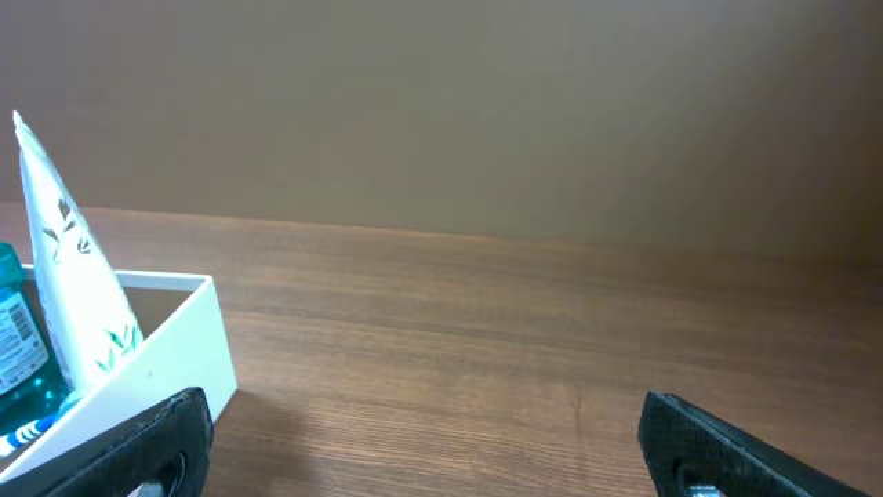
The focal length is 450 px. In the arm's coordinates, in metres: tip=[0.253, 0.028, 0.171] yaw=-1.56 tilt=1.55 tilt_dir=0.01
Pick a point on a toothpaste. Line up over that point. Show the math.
Toothpaste: at (97, 337)
Spot straight below the gripper: below the picture
Error right in the picture ≈ -0.195 m
Error up in the picture ≈ 0.136 m
Picture right, in the arm's axes = (cos(yaw), sin(yaw)) = (cos(-1.56), sin(-1.56)) = (0.011, -1.000)
Picture up, in the arm's axes = (-sin(yaw), cos(yaw)) = (1.000, 0.011)
Move = error right · picture right + error up · picture up = -0.195 · (0.011, -1.000) + 0.136 · (1.000, 0.011) = (0.134, 0.196) m
New position = tip + move = (0.253, 0.028) + (0.134, 0.196) = (0.387, 0.224) m
Distance to move = √(0.134² + 0.196²) = 0.237 m
Already lined up (within 0.02 m)? 0.237 ≥ 0.02, so no
